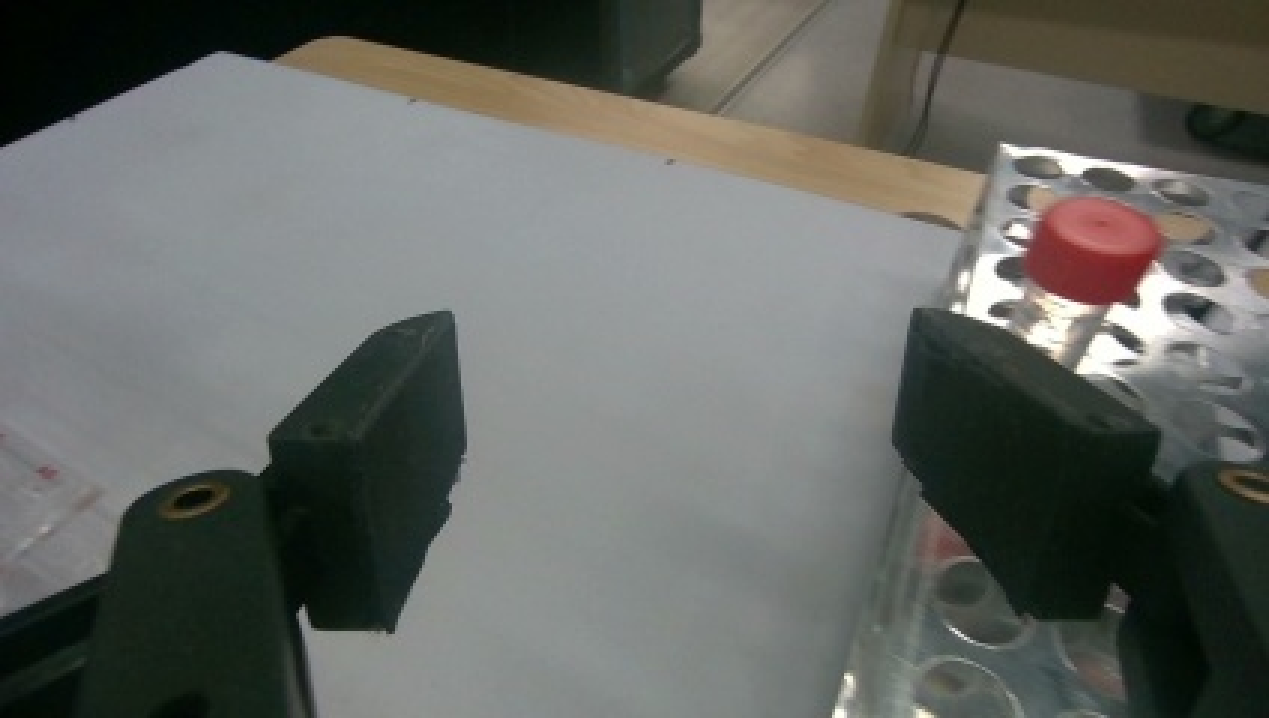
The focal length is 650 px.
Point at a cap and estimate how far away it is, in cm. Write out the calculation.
Pixel: (1093, 246)
Opposite edges: (1068, 298), (1115, 204)
Size in the image = √((1115 − 1068)² + (298 − 204)²) = 105 px
Actual size ≈ 2.0 cm
Depth = focal length × actual size / size in the image = 650 × 2.0 / 105 = 12.4 cm
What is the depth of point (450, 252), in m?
0.337
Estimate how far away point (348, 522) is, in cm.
6.8
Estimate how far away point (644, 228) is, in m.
0.347
